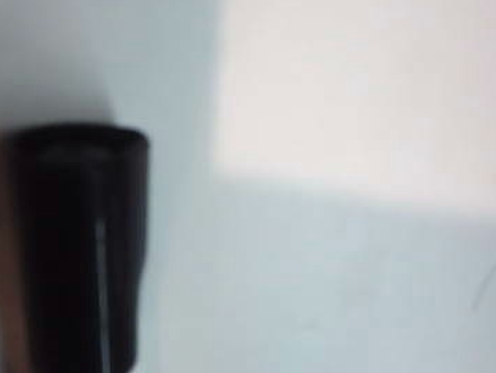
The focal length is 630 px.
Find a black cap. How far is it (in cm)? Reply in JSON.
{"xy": [78, 174], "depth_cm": 6.9}
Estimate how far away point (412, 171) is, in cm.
9.4
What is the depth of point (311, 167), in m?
0.090
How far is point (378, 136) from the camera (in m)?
0.090
